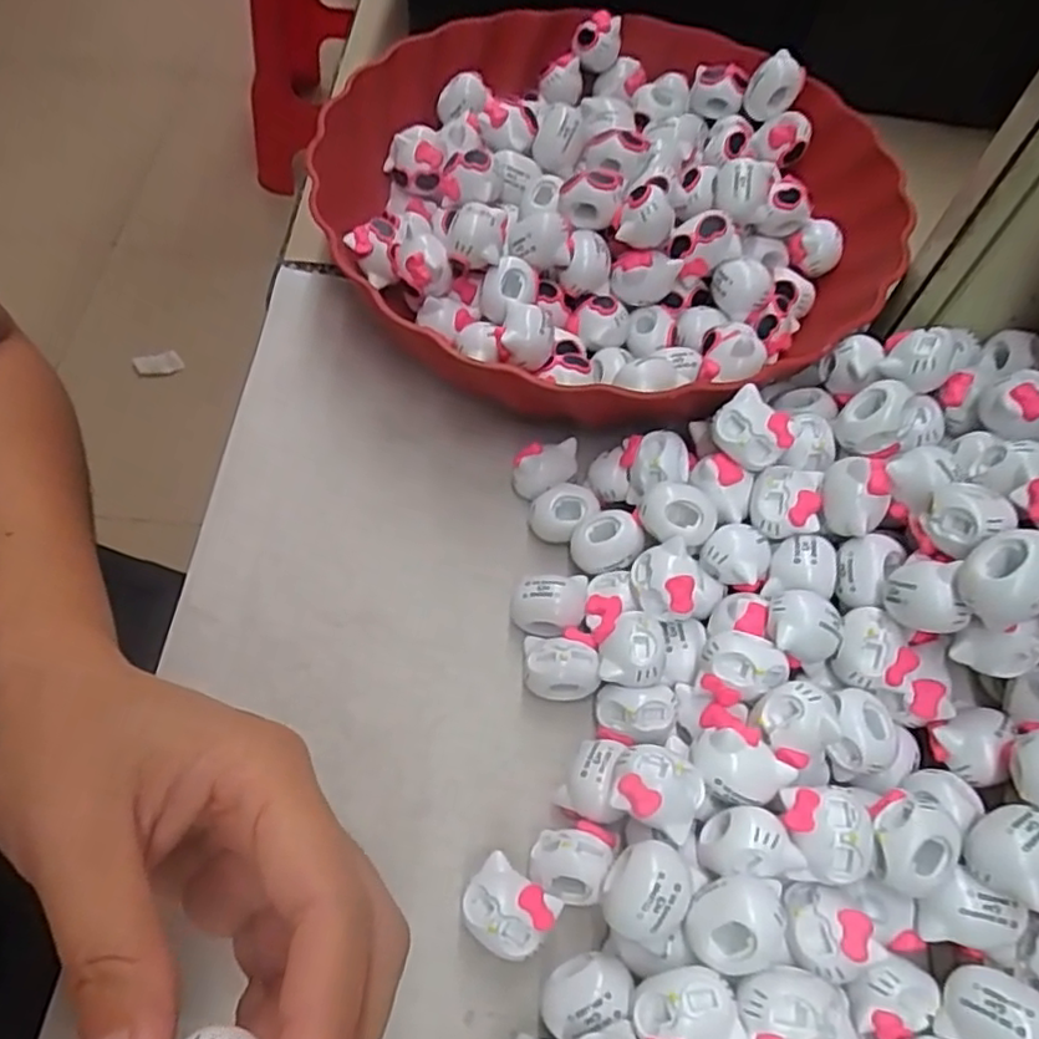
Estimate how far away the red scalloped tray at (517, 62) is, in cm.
32.6
